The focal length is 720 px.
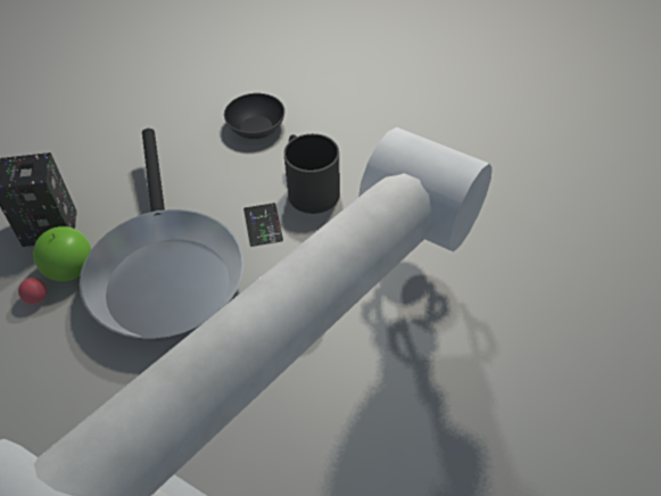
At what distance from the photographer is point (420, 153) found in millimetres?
796

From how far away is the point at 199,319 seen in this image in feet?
3.465

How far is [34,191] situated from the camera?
1071mm

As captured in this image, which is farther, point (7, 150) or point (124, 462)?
point (7, 150)

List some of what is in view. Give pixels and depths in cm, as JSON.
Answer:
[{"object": "pan", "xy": [160, 267], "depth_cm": 111.9}, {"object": "mug", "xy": [312, 184], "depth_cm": 113.7}, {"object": "card", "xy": [263, 224], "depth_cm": 117.5}, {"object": "ball", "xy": [32, 290], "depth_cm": 105.8}]

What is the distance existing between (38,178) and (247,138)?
0.369 m

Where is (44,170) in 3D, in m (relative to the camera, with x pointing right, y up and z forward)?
(-0.423, 0.115, 1.078)

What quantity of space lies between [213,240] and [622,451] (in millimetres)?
658

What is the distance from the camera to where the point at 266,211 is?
1194mm

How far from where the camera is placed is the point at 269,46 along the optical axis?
1.485m

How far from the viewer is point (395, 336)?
3.392 feet

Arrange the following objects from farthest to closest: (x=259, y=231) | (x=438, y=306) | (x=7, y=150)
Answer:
(x=7, y=150), (x=259, y=231), (x=438, y=306)

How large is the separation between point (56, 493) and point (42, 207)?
2.199 feet

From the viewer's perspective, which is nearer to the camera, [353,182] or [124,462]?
[124,462]

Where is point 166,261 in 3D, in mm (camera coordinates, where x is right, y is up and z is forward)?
(-255, -20, 1127)

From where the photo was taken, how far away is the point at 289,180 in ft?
3.795

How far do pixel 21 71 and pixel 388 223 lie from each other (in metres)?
1.032

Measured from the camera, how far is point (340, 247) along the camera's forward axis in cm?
70.6
